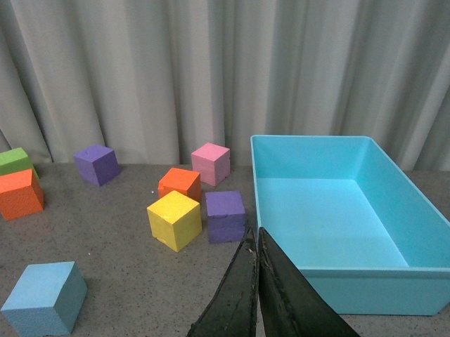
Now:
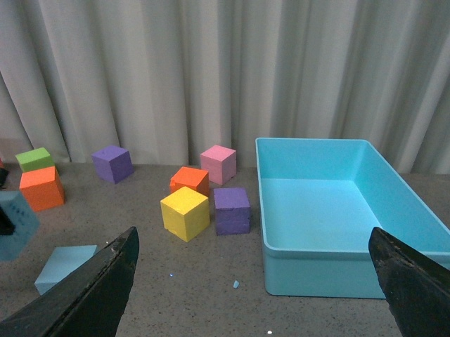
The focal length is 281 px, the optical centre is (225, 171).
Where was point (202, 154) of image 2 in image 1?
[193, 154]
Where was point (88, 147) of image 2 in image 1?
[71, 146]
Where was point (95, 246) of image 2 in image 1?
[73, 262]
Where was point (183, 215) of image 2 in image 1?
[171, 224]
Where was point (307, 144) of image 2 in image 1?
[306, 141]
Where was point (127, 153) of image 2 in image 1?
[112, 153]
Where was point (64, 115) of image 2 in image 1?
[43, 112]
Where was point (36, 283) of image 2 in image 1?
[3, 310]
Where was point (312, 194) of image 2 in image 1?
[311, 195]
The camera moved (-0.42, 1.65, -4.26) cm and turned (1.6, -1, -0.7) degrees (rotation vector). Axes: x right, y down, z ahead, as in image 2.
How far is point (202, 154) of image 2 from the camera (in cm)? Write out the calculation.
Same point in image 1: (193, 154)
Lens distortion: small
With the camera's turn undone = (193, 154) rotated by (-1.6, 1, 0.7) degrees = (198, 162)
Shift in y = 162 - 154 = 8 px, too small to triangulate
Depth ≈ 63.2 cm
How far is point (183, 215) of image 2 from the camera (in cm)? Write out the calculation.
Same point in image 1: (171, 224)
Lens distortion: small
With the camera's turn undone = (171, 224) rotated by (-1.6, 1, 0.7) degrees = (175, 231)
Shift in y = 231 - 215 = 16 px
Pixels from centre = 231 - 171 = 60 px
Depth = (focal length · move down - pixels from centre · move ahead) / shift = (281 · 1.65 - 60 · (-4.26)) / 16 = (463.65 - (-255.6)) / 16 = 719.25 / 16 = 45.0 cm
